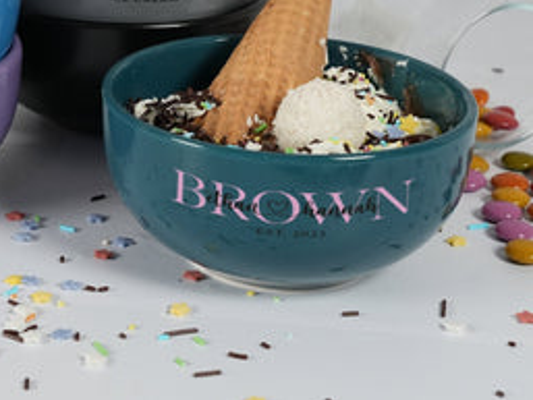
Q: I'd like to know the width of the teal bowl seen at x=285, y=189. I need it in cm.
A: Approx. 13.7 cm.
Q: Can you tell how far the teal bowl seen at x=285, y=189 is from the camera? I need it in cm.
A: Approx. 79.7 cm.
